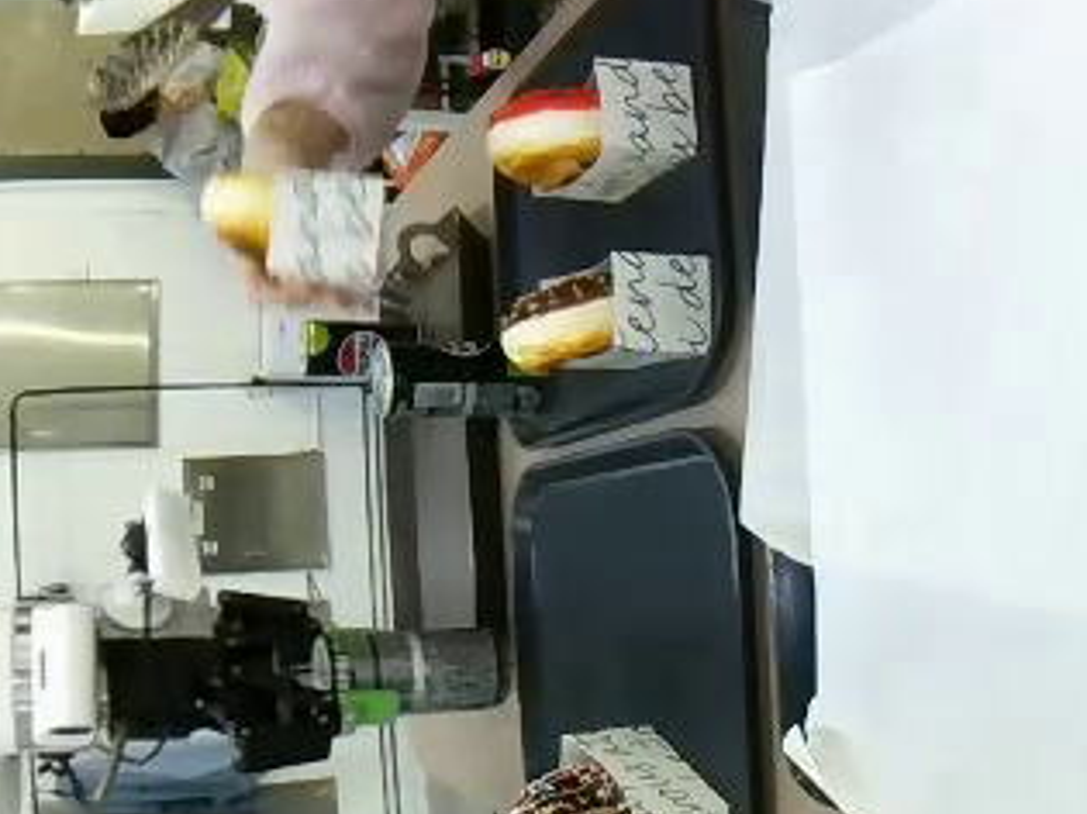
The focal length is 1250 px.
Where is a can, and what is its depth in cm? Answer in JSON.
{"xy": [426, 381], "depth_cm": 79.8}
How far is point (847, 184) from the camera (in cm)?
49.7
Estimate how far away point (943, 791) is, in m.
0.449
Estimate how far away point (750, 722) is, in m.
0.616
